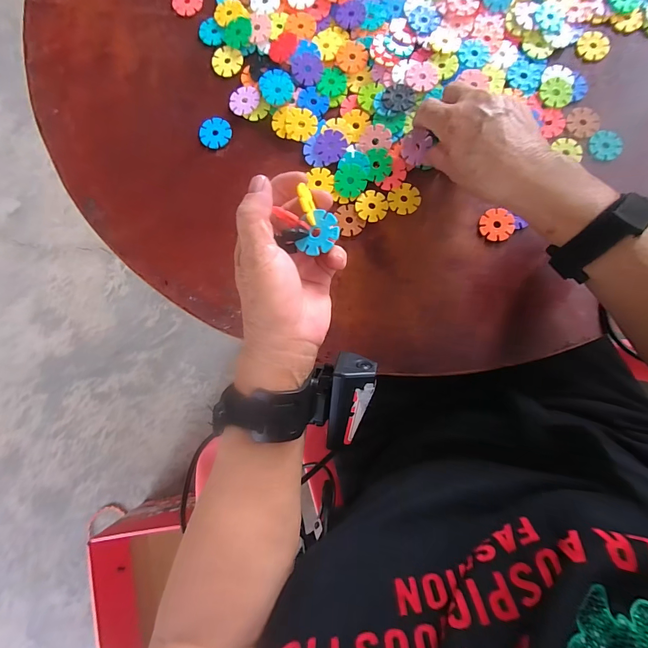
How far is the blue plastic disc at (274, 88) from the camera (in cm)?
35.2
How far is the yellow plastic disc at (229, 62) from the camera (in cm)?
36.4
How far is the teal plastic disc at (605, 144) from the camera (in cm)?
34.4
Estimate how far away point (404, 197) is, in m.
0.337
